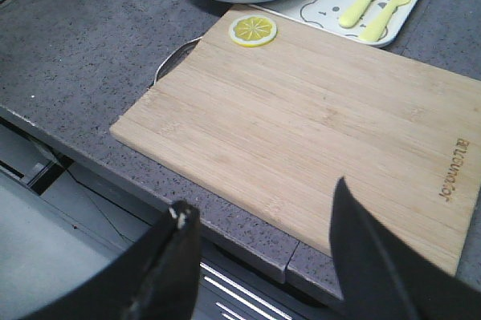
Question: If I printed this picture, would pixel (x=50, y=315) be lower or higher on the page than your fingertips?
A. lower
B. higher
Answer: A

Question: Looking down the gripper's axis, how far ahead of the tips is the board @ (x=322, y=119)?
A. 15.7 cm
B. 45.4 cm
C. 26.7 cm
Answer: C

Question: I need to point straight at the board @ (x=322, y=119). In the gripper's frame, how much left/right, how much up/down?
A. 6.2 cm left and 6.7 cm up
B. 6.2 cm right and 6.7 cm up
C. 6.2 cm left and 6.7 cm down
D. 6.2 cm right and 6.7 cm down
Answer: D

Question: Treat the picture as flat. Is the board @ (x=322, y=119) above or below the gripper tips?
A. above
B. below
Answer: A

